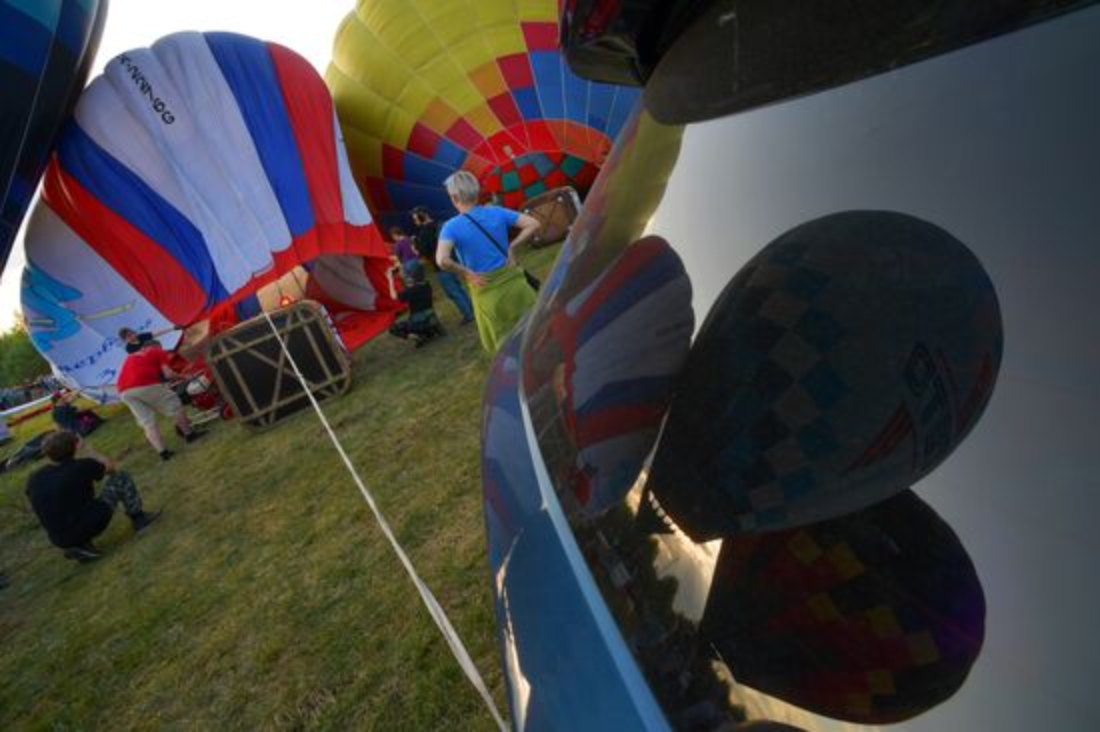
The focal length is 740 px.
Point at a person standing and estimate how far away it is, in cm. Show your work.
Location: (487, 259)
Endpoints: (463, 171), (503, 343)
Apparent size = sqrt((503 - 463)^2 + (343 - 171)^2) = 177 px
Actual size: about 118.6 cm
Distance from the camera = focal length * actual size / apparent size = 740 * 118.6 / 177 = 495.8 cm
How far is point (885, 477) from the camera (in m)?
1.60
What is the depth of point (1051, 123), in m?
1.52
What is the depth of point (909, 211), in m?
1.61
